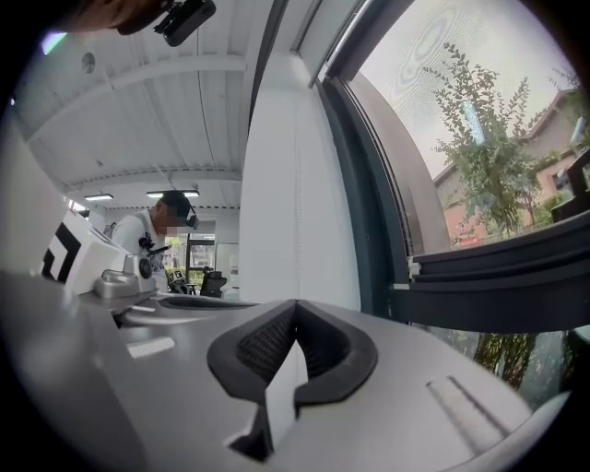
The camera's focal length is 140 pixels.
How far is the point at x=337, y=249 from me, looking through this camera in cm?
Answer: Around 26.5 centimetres
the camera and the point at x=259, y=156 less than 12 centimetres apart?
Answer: No
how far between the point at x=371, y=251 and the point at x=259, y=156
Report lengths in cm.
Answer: Around 28.9 centimetres
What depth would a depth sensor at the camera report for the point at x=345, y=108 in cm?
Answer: Around 33.9 centimetres
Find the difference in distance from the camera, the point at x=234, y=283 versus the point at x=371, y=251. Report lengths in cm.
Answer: Around 128.6 centimetres
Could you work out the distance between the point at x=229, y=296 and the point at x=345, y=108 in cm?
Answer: Around 178.0 centimetres
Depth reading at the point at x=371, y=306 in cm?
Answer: Around 23.0 centimetres
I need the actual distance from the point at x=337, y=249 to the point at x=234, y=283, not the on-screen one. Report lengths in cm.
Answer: Around 161.9 centimetres
